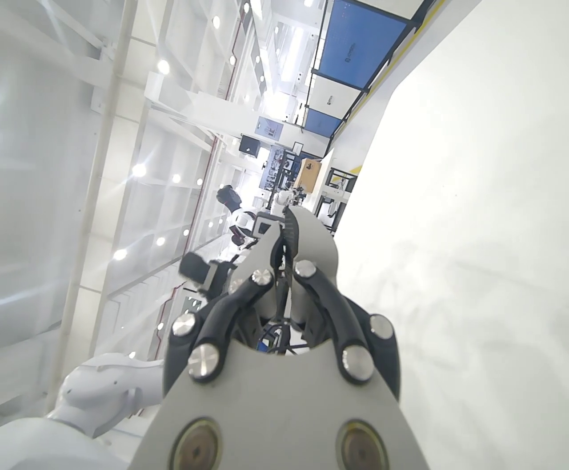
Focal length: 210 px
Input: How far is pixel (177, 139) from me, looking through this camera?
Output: 432.0 centimeters
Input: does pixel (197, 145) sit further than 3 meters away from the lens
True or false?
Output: True
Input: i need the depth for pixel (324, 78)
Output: 336.2 centimeters
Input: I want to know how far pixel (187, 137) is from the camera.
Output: 448.9 centimeters
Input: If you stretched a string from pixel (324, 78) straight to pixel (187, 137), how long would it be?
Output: 313.2 centimeters
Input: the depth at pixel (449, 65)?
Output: 33.1 centimeters
